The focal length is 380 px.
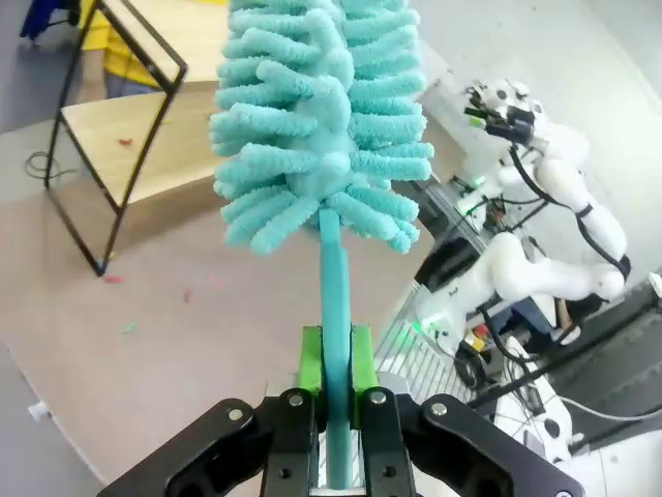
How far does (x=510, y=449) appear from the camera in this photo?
7.9 centimetres

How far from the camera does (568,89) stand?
2.716 meters

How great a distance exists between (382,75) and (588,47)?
3.706 m

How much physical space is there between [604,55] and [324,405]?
3807 mm

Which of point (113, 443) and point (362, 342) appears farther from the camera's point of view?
point (113, 443)

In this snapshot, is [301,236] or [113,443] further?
[301,236]

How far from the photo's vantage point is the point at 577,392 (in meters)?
2.844

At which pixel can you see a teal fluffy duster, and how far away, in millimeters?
[321, 114], 117 millimeters

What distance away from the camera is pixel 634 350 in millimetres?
2576

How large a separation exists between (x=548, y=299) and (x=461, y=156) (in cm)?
133.6

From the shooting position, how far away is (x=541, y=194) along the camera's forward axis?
86.7 centimetres

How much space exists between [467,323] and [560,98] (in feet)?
9.261

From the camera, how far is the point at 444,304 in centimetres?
114.1

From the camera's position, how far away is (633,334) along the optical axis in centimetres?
272.1

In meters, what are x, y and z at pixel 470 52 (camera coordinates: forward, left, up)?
(2.992, -1.289, 1.882)

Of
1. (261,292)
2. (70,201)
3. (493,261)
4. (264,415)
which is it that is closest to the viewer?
(264,415)

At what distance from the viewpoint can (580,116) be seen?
9.069 feet

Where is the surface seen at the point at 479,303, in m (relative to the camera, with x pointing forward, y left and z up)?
(1.104, -0.460, -0.155)
